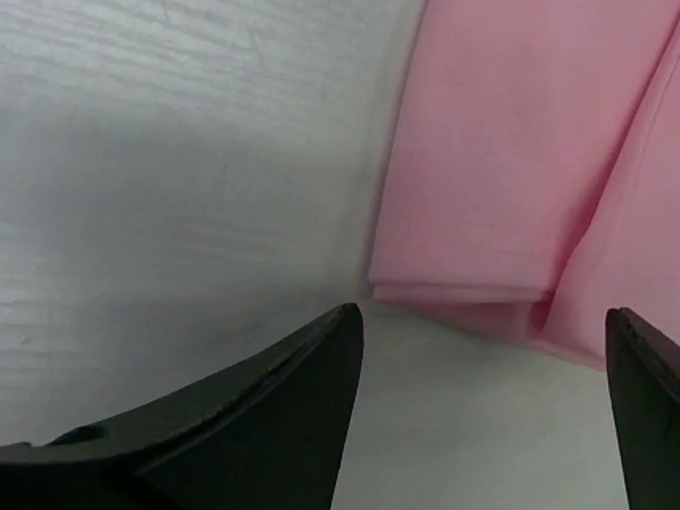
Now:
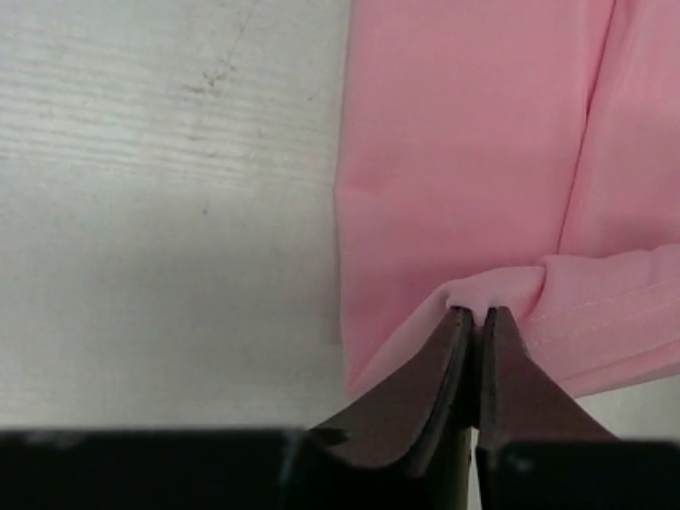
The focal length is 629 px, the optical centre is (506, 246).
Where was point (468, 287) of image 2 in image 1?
moved
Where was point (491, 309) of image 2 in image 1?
on the gripper
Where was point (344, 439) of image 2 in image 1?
on the gripper
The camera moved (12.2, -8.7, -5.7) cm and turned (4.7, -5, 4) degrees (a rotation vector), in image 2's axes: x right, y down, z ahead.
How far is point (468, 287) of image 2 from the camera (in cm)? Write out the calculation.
In image 1: it moved, so can't triangulate
Depth by eye ≈ 15.0 cm
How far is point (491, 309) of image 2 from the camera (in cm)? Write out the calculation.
In image 1: it moves with the camera, so can't triangulate
Depth by eye ≈ 13.9 cm
